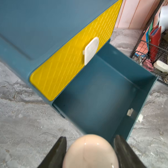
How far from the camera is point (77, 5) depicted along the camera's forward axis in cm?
13.0

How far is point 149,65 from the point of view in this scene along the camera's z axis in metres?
0.334

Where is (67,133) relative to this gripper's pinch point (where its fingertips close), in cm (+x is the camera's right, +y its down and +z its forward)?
(-5.2, 7.7, 16.7)

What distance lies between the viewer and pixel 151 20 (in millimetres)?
315

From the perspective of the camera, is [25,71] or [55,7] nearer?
[25,71]

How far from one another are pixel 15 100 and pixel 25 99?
3.0cm

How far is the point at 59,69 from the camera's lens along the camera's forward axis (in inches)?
4.56

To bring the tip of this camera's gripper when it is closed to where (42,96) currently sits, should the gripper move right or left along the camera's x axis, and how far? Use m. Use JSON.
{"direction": "left", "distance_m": 0.059}

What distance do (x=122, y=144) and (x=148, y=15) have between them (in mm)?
599

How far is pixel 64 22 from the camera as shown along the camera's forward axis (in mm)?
113

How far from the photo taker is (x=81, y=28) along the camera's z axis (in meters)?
0.111

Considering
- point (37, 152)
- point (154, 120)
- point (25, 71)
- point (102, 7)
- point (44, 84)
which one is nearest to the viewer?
point (25, 71)

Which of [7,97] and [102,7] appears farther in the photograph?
[7,97]

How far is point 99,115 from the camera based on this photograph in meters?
0.220

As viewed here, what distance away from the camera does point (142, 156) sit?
238 millimetres

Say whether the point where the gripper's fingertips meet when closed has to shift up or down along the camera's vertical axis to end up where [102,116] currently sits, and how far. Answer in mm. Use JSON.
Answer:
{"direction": "down", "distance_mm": 20}

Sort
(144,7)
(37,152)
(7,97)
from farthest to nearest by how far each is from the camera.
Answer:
(144,7), (7,97), (37,152)

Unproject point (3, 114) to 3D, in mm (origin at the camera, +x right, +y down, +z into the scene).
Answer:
(-226, 81, 282)

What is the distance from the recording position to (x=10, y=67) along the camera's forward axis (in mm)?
94

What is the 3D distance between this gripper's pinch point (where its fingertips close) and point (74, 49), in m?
0.097

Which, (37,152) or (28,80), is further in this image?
(37,152)

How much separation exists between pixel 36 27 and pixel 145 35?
0.350 metres

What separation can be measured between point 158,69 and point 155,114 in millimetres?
153

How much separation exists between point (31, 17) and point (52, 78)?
0.070 m

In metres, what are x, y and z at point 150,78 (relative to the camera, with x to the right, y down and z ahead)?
(0.155, -0.011, 0.208)

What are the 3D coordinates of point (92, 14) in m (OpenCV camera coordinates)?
(0.011, -0.083, 0.122)

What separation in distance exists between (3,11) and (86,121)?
211 millimetres
